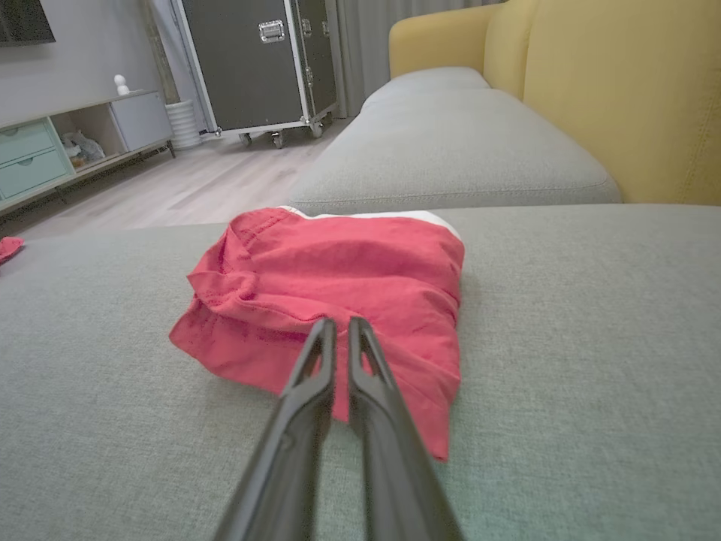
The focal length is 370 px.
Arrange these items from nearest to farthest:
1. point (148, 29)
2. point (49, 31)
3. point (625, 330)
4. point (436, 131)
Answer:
1. point (625, 330)
2. point (436, 131)
3. point (49, 31)
4. point (148, 29)

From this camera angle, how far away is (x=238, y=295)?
18.1 centimetres

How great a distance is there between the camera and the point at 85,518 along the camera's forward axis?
0.516 ft

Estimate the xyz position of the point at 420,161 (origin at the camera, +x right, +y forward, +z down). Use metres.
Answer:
(0.103, 0.671, -0.190)

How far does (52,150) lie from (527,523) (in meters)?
2.64

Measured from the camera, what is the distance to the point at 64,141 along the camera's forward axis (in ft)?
7.41

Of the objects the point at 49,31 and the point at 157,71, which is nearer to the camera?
the point at 49,31

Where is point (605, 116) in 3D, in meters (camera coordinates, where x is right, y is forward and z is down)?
(0.439, 0.702, -0.276)

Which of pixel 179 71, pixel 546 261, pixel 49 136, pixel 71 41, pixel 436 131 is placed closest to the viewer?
pixel 546 261

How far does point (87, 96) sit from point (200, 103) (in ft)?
3.49

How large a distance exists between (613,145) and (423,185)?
1.107 ft

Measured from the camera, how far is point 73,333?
275mm

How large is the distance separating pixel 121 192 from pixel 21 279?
218.4cm

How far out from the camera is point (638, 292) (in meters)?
0.26

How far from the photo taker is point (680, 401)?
18.1cm

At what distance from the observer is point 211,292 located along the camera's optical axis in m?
0.19

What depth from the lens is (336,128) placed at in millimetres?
3093

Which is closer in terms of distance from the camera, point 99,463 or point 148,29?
point 99,463

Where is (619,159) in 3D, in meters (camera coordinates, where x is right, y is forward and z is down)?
(0.424, 0.639, -0.181)

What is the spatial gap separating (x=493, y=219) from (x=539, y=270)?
112 mm

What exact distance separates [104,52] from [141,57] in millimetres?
382

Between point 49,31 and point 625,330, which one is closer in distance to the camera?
point 625,330

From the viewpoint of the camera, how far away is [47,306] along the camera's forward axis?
0.32 meters
